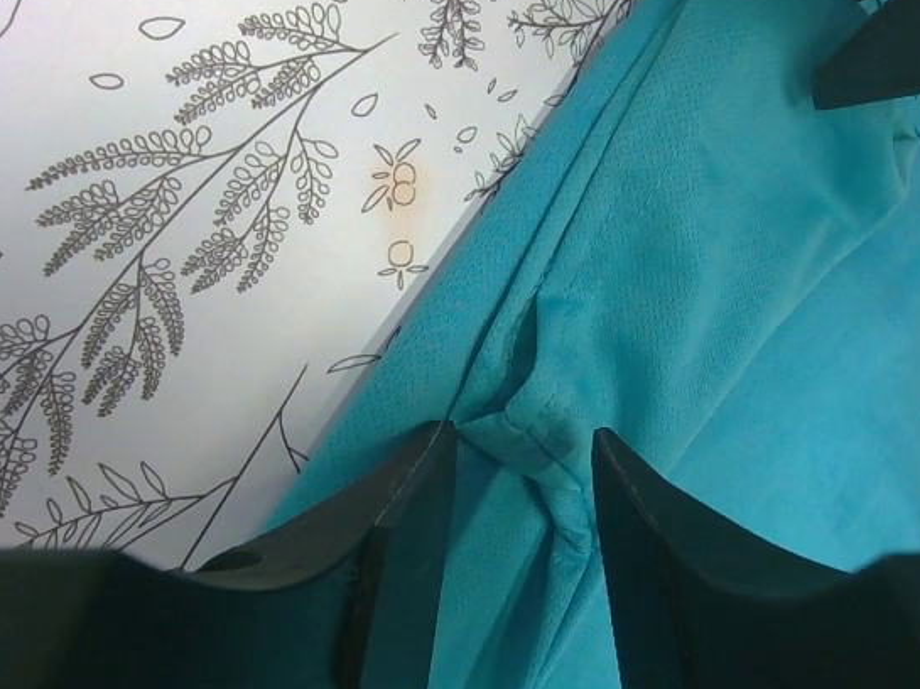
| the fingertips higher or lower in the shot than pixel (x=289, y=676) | Higher. |
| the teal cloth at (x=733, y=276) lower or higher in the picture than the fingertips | Higher. |
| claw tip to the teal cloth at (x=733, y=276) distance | 7.4 cm. |
